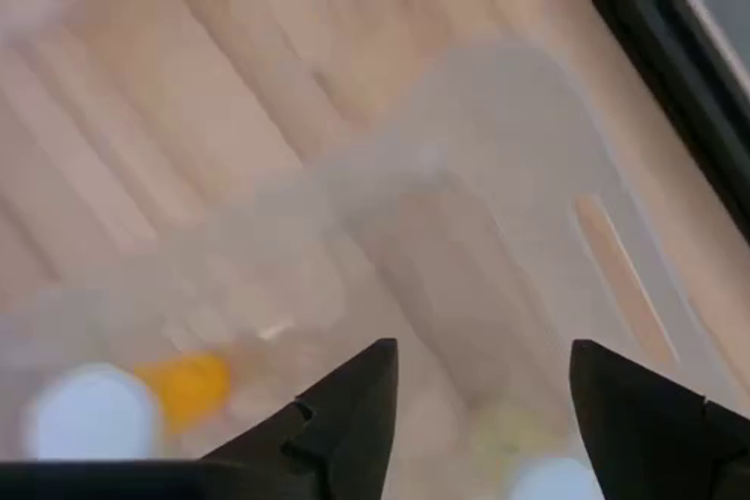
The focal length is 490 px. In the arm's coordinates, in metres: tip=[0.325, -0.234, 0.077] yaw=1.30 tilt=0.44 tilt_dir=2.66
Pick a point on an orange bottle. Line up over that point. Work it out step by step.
Orange bottle: at (189, 386)
Going straight down, the gripper lands at: (454, 337)
Offset right in the image ≈ -0.088 m
Offset up in the image ≈ -0.014 m
Image right, in the arm's axes = (cos(yaw), sin(yaw)) = (cos(1.30), sin(1.30)) = (0.267, 0.964)
Image up, in the arm's axes = (-sin(yaw), cos(yaw)) = (-0.964, 0.267)
Move = offset right × image right + offset up × image up = -0.088 × (0.267, 0.964) + (-0.014) × (-0.964, 0.267) = (-0.010, -0.089) m
New position = tip + move = (0.325, -0.234) + (-0.010, -0.089) = (0.315, -0.323) m
Distance to move = √((-0.010)² + (-0.089)²) = 0.090 m
Lined up to begin with (within 0.02 m)? 0.090 ≥ 0.02, so no
